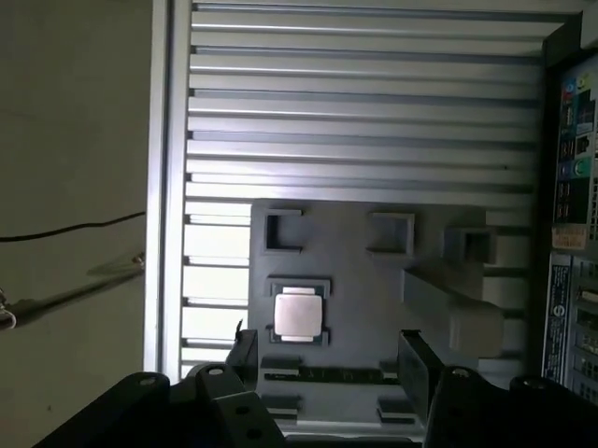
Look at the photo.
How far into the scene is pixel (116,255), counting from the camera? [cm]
118.2cm
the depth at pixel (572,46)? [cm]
29.1cm
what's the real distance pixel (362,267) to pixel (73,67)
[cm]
126.3cm
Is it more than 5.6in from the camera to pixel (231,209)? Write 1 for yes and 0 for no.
1
